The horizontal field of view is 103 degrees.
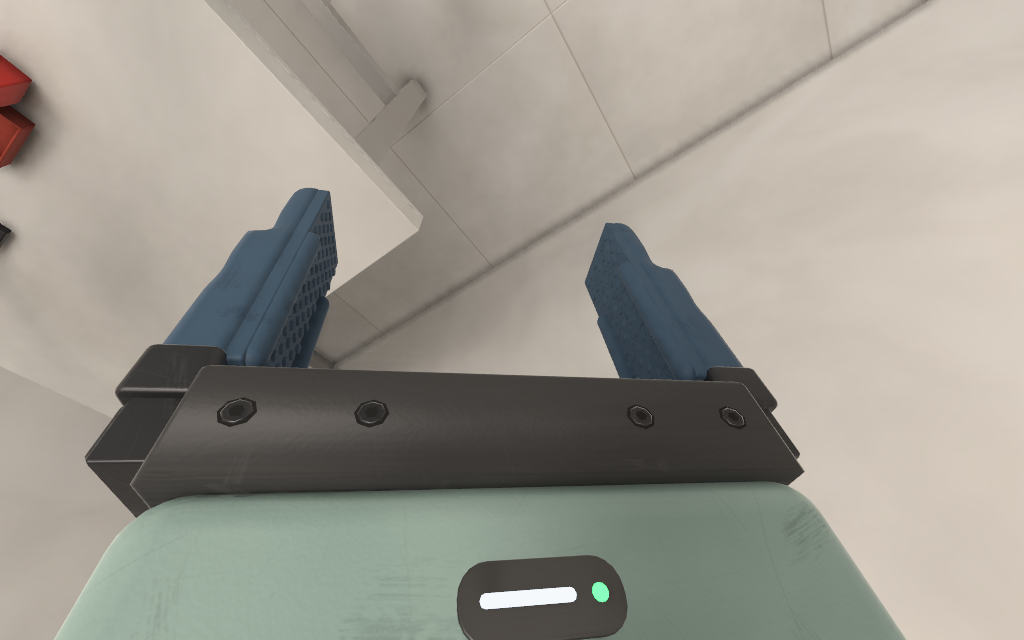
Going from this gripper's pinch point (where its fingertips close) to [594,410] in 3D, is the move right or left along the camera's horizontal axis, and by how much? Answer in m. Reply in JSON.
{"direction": "right", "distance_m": 0.028}

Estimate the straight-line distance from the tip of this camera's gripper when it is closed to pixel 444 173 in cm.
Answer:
130.6

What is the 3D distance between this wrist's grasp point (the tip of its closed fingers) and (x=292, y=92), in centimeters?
52.9

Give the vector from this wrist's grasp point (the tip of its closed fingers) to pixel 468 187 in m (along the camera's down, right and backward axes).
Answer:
(-0.422, -0.133, -1.236)

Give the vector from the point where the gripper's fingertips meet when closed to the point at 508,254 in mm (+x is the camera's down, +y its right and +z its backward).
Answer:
(-221, 1, -1404)

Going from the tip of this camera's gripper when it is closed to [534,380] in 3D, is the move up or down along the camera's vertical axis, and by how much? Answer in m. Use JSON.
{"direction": "down", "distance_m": 0.039}

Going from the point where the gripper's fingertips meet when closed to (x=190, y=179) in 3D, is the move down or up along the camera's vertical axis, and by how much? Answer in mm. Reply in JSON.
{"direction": "up", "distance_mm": 174}

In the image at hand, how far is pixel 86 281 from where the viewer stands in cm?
69.7

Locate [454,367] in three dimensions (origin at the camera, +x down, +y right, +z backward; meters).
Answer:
(0.150, -0.181, -1.284)

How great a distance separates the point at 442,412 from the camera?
6.2 cm

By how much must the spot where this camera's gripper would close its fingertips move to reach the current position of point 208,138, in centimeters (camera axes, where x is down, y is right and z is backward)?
(-21.7, -39.7, -40.2)

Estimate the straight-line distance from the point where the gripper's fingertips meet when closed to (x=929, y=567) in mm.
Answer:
632

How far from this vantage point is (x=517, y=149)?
1.308 metres

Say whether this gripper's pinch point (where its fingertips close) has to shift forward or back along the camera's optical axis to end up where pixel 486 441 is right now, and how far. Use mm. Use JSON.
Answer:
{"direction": "back", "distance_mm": 90}

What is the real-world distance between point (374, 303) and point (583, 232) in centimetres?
90.7

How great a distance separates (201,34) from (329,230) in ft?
1.824

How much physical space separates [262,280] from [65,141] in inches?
29.69

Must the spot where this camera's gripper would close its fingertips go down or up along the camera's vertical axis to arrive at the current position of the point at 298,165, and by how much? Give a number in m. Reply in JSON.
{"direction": "up", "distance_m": 0.190}

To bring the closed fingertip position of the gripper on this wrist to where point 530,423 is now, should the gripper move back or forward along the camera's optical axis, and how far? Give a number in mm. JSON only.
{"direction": "back", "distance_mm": 87}

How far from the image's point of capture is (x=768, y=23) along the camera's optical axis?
3.625 feet
